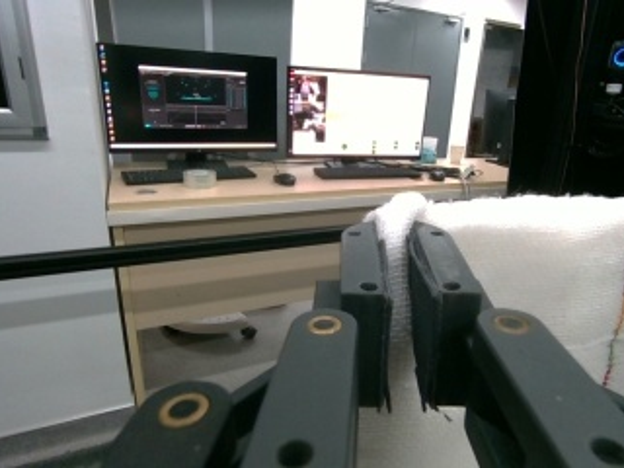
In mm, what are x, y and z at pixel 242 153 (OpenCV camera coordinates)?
(-283, -336, 1789)

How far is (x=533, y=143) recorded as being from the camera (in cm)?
134.9

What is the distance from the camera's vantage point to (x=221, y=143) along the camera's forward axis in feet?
5.400

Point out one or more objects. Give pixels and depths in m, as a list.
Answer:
- wooden desk [229, 194]: 1.346 m
- cloth [560, 264]: 0.122 m

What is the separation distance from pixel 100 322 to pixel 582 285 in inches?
53.82

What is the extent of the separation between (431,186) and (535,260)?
5.026ft

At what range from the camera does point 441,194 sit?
5.239ft

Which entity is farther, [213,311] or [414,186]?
[414,186]

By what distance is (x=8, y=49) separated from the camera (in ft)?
3.248

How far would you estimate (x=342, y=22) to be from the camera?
11.576ft

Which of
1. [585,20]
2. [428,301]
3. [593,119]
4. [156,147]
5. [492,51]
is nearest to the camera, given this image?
[428,301]

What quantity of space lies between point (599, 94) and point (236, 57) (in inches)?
48.94

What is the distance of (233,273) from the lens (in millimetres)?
1425

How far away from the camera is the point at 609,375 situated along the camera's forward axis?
0.459 ft

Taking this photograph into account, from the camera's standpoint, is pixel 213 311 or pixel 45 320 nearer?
pixel 45 320

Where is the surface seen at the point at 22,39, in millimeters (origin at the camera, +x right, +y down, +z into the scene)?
(-638, -430, 992)

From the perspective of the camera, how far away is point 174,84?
1525mm

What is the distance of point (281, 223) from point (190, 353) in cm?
76.8
